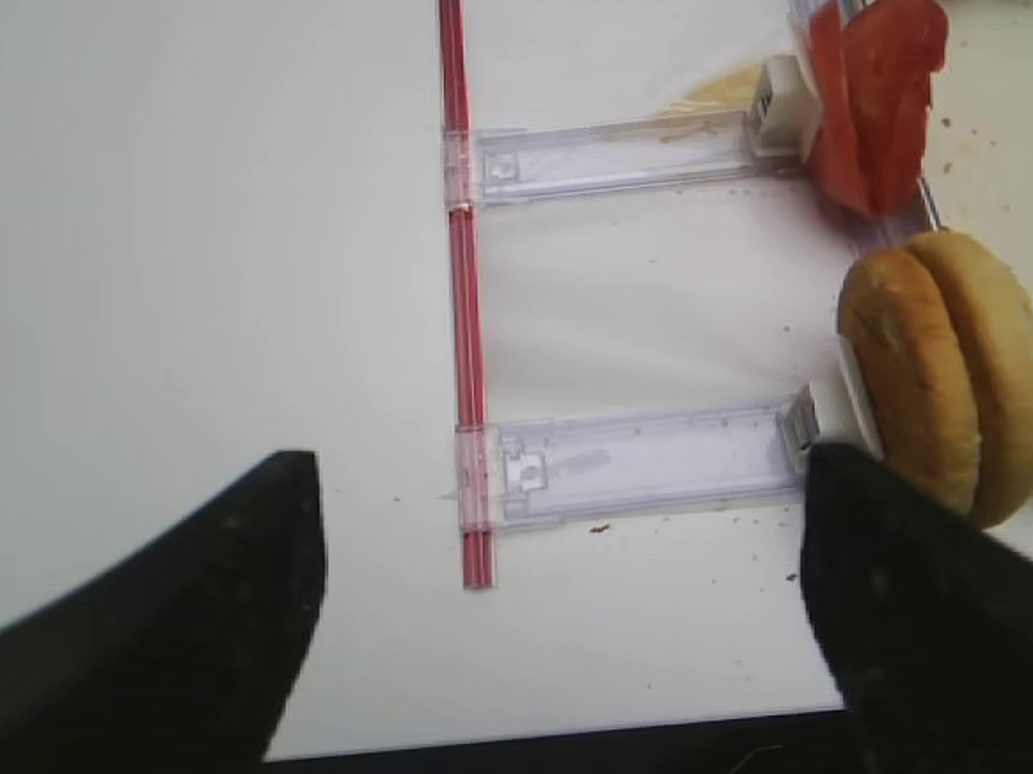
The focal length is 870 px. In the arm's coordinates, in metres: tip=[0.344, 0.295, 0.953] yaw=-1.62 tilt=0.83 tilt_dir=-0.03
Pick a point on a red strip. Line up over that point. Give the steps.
Red strip: at (478, 574)
Where the gripper would land: (569, 640)
Offset right in the image ~ -0.032 m
Offset up in the image ~ 0.021 m
Image right, in the arm's axes = (cos(yaw), sin(yaw)) = (cos(-1.62), sin(-1.62)) = (-0.049, -0.999)
Image up, in the arm's axes = (-sin(yaw), cos(yaw)) = (0.999, -0.049)
Move = offset right * image right + offset up * image up = -0.032 * (-0.049, -0.999) + 0.021 * (0.999, -0.049) = (0.023, 0.031) m
Goal = tip + move = (0.344, 0.295) + (0.023, 0.031) = (0.367, 0.326) m
Distance to move = sqrt(0.023**2 + 0.031**2) = 0.039 m
Lined up before moving (within 0.02 m)? 0.039 >= 0.02, so no
